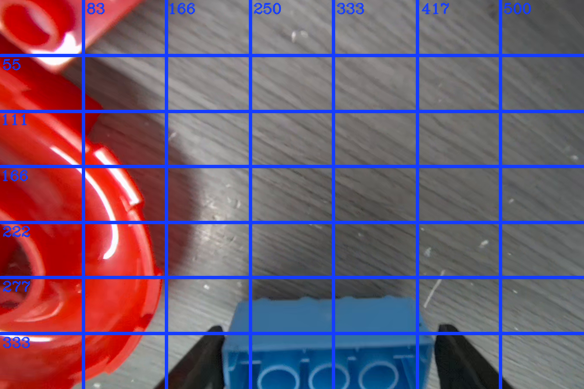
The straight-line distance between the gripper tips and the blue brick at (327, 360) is 1.2 cm.
